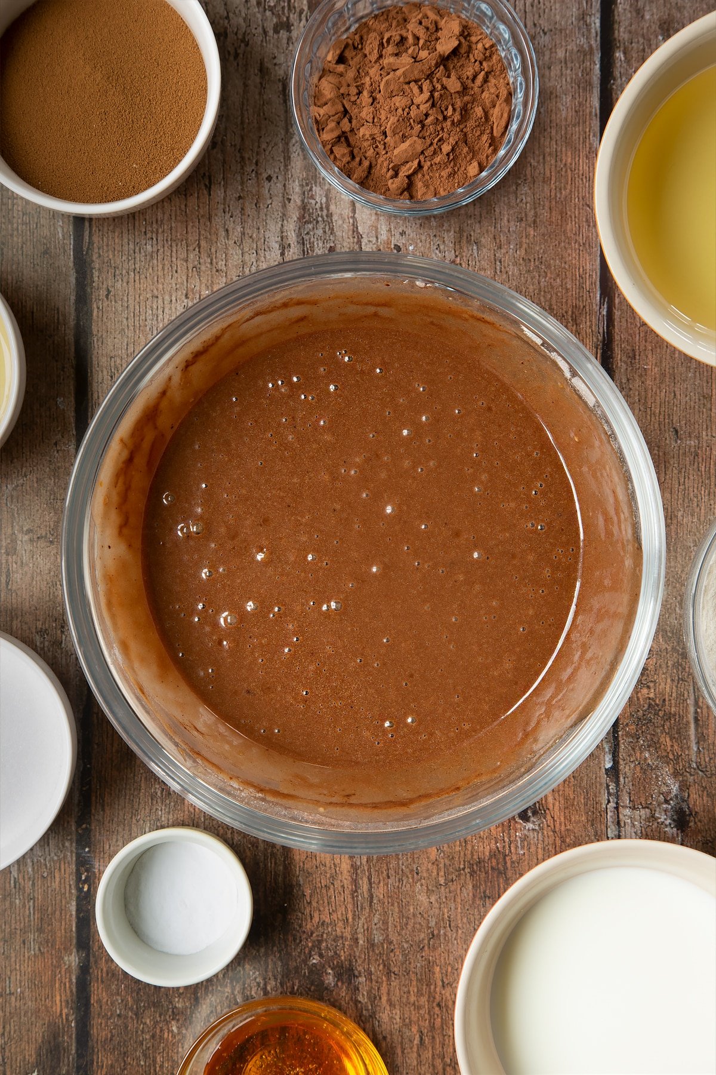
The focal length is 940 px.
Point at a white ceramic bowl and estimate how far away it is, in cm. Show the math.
Location: (145, 952)
Endpoints: (96, 924), (252, 906)
Size in the image = √((252 - 96)² + (924 - 906)²) = 157 px
Actual size ≈ 6.0 cm
Depth = focal length × actual size / size in the image = 940 × 6.0 / 157 = 35.9 cm
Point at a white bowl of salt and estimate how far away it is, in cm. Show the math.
Location: (174, 906)
Endpoints: (127, 972), (222, 841)
Size in the image = √((222 - 127)² + (972 - 841)²) = 162 px
Actual size ≈ 6.3 cm
Depth = focal length × actual size / size in the image = 940 × 6.3 / 162 = 36.6 cm
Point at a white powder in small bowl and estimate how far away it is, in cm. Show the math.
Location: (179, 897)
Endpoints: (163, 843), (196, 951)
Size in the image = √((196 - 163)² + (951 - 843)²) = 113 px
Actual size ≈ 4.4 cm
Depth = focal length × actual size / size in the image = 940 × 4.4 / 113 = 36.6 cm
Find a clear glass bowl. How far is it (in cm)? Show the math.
Location: (436, 811)
Endpoints: (264, 838), (462, 270)
Size in the image = √((462 - 264)² + (838 - 270)²) = 602 px
Actual size ≈ 22.6 cm
Depth = focal length × actual size / size in the image = 940 × 22.6 / 602 = 35.3 cm
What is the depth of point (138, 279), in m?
0.366
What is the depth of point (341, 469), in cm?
36.1
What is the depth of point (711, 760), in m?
0.369
